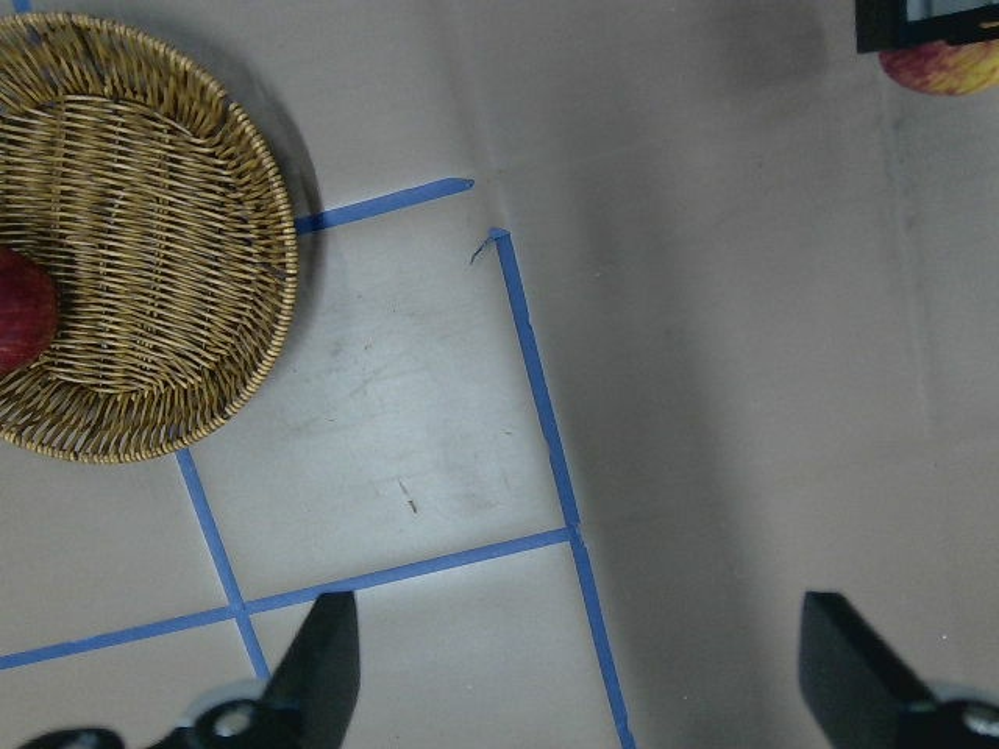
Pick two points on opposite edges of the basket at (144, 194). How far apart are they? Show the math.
Real size ≈ 23.2 cm
Edges: (149, 36), (149, 457)
Apparent size = 457 − 36 = 421 px
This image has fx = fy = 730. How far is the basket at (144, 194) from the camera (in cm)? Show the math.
Depth = focal length × real size / apparent size = 730 × 23.2 / 421 = 40.2 cm
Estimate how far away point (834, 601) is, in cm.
12.9
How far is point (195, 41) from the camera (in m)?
0.409
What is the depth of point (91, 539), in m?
0.481
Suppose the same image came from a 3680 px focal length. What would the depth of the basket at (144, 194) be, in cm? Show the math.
Depth = focal length × real size / apparent size = 3680 × 23.2 / 421 = 202.8 cm
